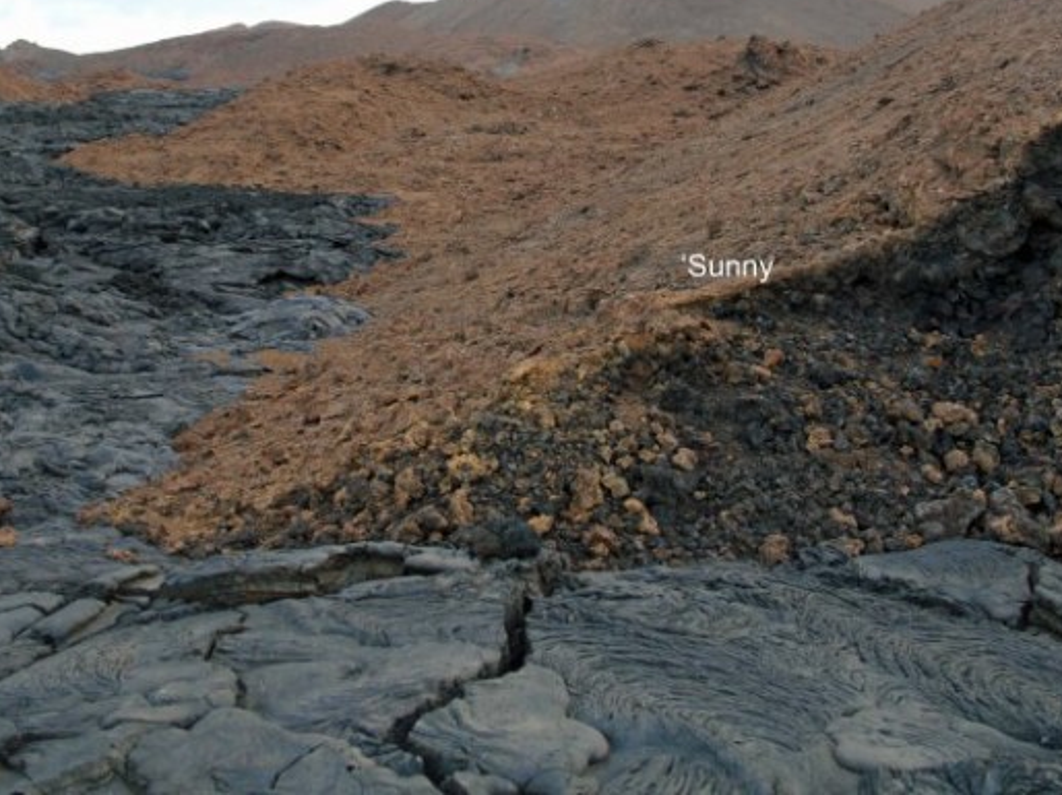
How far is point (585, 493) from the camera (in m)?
3.869
